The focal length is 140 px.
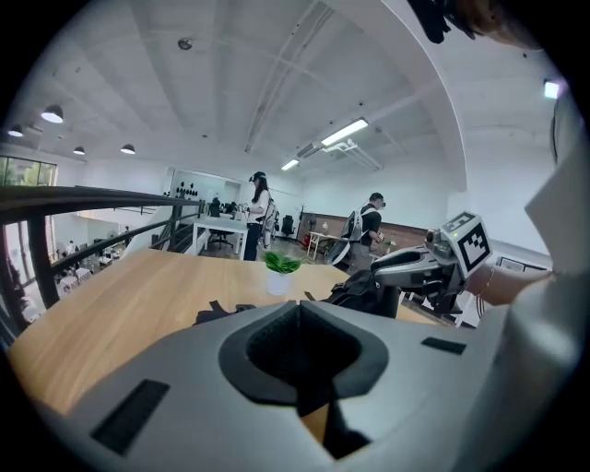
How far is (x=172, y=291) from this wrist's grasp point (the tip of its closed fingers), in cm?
45.4

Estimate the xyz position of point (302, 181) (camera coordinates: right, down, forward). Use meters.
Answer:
(0.326, -2.452, 6.043)

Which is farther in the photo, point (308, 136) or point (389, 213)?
point (308, 136)

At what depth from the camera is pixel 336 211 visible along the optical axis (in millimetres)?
4277

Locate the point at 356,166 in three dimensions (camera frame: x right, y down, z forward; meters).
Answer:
(1.799, -2.048, 3.696)

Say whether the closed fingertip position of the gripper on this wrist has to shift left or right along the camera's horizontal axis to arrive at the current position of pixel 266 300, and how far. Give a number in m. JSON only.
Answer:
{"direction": "left", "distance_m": 0.103}

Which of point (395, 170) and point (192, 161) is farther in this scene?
point (192, 161)

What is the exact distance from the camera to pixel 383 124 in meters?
2.000

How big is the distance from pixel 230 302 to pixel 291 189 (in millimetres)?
6253

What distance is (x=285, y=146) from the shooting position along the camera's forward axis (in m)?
4.334

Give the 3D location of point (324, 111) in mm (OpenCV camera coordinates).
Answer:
(631, -2679, 2375)

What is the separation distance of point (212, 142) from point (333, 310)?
671.6cm

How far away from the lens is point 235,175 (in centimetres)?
530.7

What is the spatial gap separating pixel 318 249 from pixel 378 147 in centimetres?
334.9

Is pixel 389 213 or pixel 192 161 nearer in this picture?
pixel 389 213

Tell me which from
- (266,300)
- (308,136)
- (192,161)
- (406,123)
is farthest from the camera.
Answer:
(192,161)

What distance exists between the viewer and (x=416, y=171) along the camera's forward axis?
2.274 m

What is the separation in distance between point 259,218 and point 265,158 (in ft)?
15.330

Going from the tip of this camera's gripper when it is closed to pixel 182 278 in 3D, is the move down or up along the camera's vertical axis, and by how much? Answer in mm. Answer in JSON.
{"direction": "down", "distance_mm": 102}

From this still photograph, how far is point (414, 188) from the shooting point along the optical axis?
233.2 cm

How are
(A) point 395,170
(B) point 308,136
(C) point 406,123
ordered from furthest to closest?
(B) point 308,136
(A) point 395,170
(C) point 406,123

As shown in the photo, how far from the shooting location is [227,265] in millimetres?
617

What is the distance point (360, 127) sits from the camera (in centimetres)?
194.9

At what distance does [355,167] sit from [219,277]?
441.9 centimetres

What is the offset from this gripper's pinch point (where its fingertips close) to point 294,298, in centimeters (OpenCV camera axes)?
(-1.2, 17.7, 37.1)

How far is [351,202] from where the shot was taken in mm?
3796

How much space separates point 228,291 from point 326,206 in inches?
180.91
